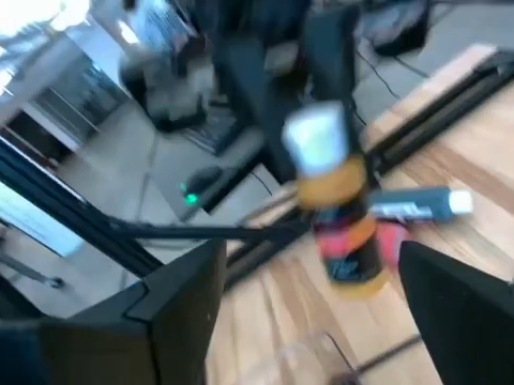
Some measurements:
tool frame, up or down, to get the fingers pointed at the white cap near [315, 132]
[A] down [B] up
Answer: [B] up
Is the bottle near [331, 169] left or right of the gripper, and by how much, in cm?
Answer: 1.2 cm right
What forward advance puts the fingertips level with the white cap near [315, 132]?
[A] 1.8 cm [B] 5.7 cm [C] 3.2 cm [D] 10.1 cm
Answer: [B] 5.7 cm
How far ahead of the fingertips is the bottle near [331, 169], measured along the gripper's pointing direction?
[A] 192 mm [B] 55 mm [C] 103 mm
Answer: [B] 55 mm
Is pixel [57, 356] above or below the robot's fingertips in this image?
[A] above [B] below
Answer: [B] below
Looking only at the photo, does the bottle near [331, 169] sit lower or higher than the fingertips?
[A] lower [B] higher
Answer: [B] higher
